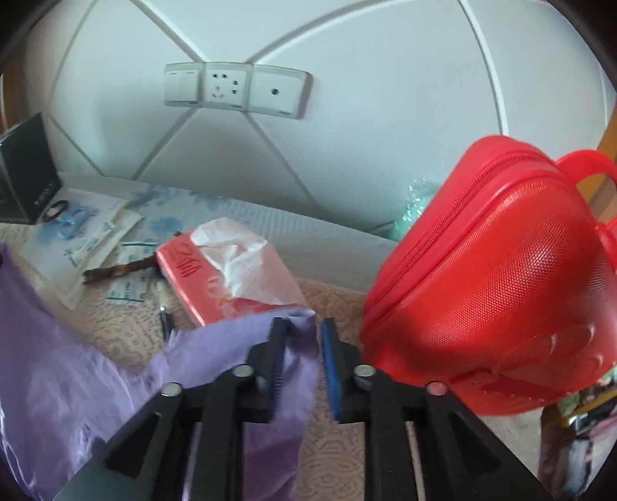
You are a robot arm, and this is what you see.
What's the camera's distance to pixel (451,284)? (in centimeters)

Roughly 11.1 centimeters

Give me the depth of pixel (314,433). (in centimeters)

Roughly 17.5 centimeters

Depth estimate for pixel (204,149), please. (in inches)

Roughly 15.5 inches

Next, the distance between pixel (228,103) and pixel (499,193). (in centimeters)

Roughly 40.1 centimeters

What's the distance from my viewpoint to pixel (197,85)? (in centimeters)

Roughly 28.8 centimeters

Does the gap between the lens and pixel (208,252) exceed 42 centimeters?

No

